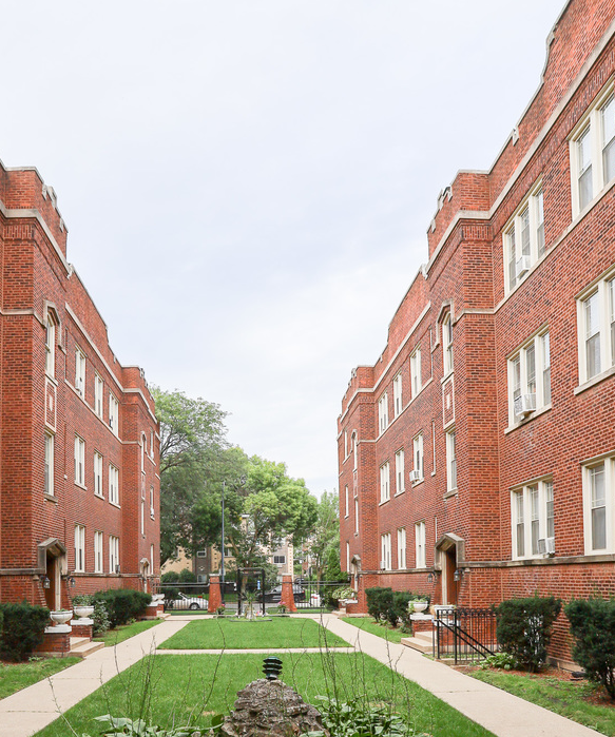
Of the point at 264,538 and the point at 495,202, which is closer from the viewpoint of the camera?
the point at 495,202

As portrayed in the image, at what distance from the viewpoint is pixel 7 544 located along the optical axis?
703 inches

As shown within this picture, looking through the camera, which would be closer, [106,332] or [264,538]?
[106,332]

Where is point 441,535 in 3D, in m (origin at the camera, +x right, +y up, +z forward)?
(3.46, -4.33, 21.85)

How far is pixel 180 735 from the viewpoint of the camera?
5.88 metres

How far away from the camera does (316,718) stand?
257 inches

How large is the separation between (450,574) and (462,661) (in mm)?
5508

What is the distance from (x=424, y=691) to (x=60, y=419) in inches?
554

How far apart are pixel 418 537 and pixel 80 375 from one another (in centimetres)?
1189

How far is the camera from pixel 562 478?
49.3 feet

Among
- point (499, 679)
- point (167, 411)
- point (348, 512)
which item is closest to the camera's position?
point (499, 679)

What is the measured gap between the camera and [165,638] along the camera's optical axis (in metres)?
21.5

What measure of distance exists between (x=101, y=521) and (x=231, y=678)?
721 inches

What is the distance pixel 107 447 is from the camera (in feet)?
104

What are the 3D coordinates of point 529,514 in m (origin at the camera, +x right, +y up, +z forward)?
(4.50, -2.97, 17.27)

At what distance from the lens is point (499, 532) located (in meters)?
18.8

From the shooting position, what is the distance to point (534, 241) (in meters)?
17.4

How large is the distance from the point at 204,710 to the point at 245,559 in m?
46.9

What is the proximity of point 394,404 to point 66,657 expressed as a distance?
1866 centimetres

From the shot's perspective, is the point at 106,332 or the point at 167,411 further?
the point at 167,411

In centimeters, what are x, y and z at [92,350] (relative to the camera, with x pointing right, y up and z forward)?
(-716, 58, 2797)

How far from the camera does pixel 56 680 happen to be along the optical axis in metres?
13.1

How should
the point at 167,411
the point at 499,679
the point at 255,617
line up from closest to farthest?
the point at 499,679 → the point at 255,617 → the point at 167,411
